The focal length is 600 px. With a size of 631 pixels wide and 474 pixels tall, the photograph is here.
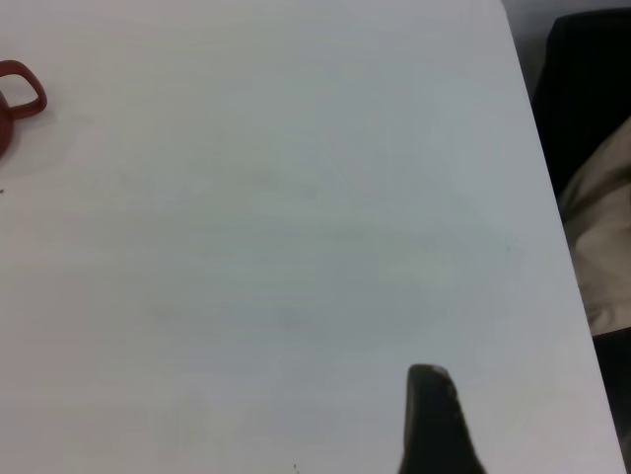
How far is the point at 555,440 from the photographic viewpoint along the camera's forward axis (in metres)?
0.442

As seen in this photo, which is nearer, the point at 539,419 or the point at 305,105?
the point at 539,419

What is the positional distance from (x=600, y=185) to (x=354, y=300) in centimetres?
39.8

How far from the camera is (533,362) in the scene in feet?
1.549

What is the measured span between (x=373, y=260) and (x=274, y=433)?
0.540 feet

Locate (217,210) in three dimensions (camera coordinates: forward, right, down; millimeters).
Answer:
(522, -81, -27)

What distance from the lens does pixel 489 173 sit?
0.566m

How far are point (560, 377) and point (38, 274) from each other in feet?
1.365

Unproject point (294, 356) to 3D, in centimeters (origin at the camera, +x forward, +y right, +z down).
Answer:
(45.9, -1.2, 8.8)

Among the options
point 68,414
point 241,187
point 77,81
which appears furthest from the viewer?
point 77,81

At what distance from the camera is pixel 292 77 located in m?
0.610

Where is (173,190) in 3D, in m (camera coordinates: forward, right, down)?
(0.529, -0.121, -0.046)

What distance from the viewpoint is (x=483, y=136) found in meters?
0.589

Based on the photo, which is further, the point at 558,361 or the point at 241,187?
the point at 241,187

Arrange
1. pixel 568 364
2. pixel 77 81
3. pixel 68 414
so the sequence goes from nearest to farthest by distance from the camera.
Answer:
pixel 68 414 → pixel 568 364 → pixel 77 81

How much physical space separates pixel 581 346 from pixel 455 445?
0.438 meters

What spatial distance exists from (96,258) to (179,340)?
0.101 metres

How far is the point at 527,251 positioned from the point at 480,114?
6.26 inches

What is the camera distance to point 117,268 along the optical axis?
0.487 metres

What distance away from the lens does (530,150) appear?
584mm

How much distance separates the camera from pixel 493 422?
0.446 meters

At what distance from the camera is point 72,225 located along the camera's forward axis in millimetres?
504

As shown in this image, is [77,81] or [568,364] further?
[77,81]
